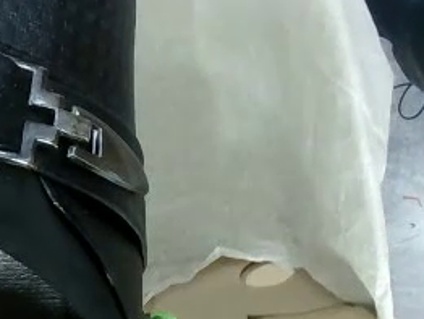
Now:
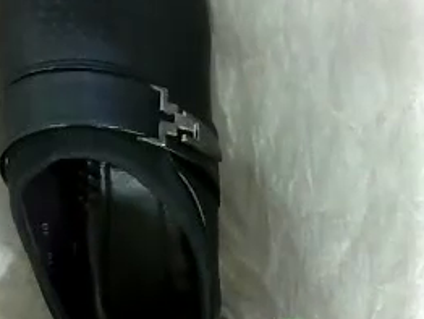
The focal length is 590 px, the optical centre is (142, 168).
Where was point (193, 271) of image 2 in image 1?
moved
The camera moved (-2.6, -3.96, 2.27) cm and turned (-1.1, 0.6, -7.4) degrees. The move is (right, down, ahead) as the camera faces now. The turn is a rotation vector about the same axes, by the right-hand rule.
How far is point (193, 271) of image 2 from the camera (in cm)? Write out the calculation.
Match in image 1: it moved, so can't triangulate
Estimated depth ≈ 22.1 cm
